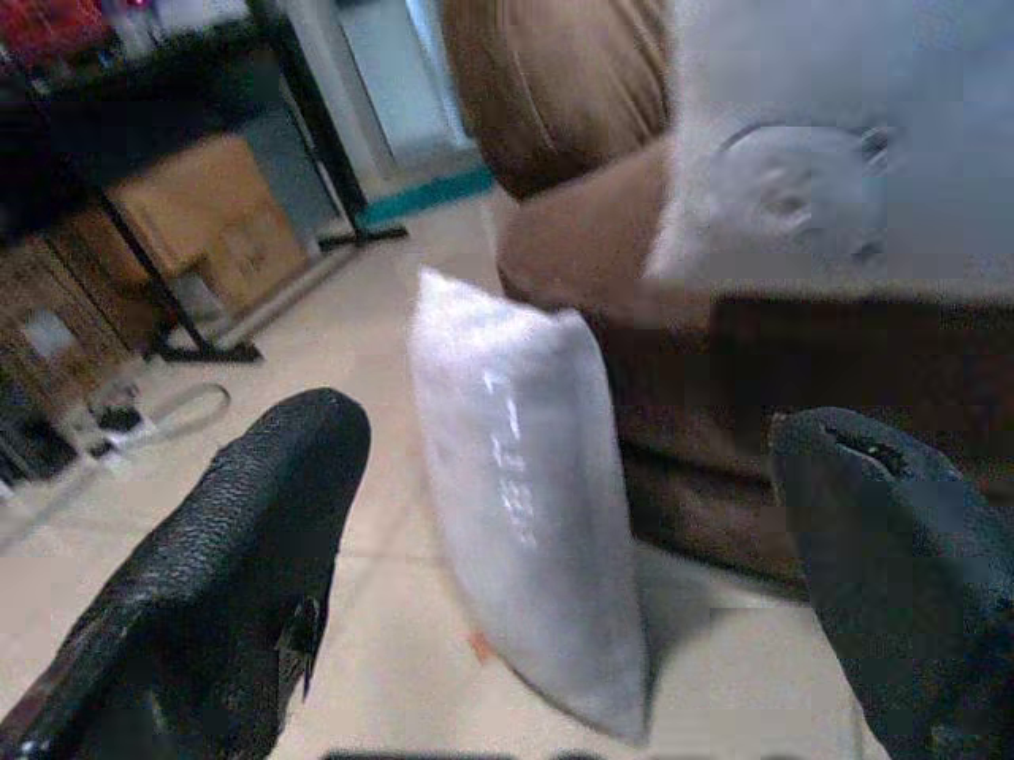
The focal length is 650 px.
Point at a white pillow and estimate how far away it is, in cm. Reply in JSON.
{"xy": [533, 493], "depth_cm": 50.1}
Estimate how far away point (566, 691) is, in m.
0.592
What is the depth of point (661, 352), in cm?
49.6
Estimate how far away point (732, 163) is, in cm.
27.1
